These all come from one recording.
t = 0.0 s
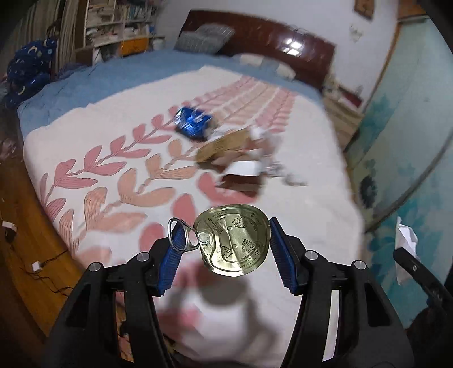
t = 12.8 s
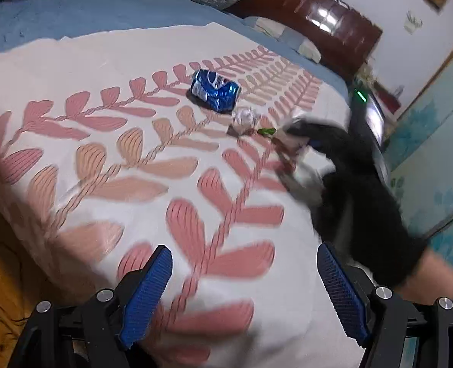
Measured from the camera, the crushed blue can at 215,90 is 0.402 m away.
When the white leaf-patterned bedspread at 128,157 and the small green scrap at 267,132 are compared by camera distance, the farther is the small green scrap.
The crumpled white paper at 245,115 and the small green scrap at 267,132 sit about 0.048 m from each other.
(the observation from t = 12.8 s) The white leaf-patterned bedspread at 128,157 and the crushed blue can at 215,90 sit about 0.241 m from each other.
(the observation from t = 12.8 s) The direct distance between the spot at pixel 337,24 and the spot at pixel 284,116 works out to 1.543 m.
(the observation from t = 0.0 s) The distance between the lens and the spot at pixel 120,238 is 0.162 m.
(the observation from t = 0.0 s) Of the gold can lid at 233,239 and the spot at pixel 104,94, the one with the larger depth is the spot at pixel 104,94.
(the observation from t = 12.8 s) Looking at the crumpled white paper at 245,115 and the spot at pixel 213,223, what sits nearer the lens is the spot at pixel 213,223.
